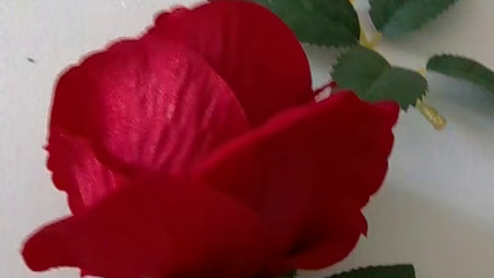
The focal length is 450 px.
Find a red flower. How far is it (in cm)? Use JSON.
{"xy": [210, 150], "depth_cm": 8.8}
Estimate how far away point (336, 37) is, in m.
0.164
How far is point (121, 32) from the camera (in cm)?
17.6
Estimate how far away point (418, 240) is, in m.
0.151
